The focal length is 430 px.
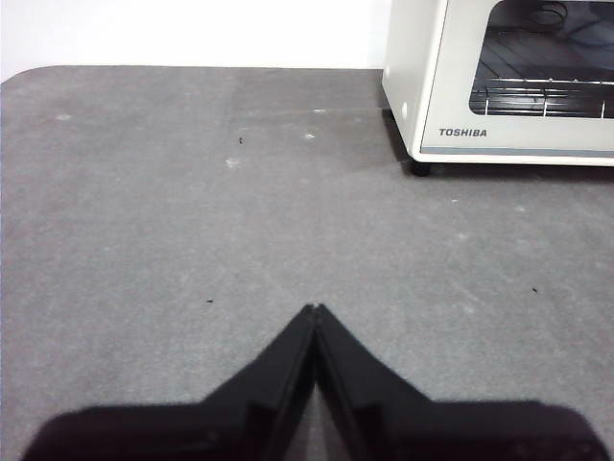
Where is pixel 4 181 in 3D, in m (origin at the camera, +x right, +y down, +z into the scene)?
(-0.272, -0.044, 0.384)

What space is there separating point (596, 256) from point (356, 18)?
1.558ft

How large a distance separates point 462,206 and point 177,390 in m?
0.27

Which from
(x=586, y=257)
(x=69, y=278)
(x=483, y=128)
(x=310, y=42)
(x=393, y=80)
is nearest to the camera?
(x=69, y=278)

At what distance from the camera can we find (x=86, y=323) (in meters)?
0.26

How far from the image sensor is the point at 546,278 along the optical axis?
1.005ft

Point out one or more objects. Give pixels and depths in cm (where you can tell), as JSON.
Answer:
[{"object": "grey desk", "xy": [192, 211], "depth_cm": 35.7}, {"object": "oven", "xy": [500, 86]}]

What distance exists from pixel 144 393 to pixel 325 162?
278mm

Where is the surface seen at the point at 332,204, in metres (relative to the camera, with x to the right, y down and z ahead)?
(0.016, -0.023, 0.375)

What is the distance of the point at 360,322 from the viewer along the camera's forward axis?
0.879 feet

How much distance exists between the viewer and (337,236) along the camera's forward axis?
33.7 cm

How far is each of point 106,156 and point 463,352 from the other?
0.37 meters

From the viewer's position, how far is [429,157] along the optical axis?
0.39 m

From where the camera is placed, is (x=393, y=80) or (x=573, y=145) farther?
(x=393, y=80)

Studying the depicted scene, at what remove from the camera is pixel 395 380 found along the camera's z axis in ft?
0.28

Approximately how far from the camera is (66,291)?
0.28 metres

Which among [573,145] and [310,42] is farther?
[310,42]

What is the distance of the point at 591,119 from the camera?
0.37 metres
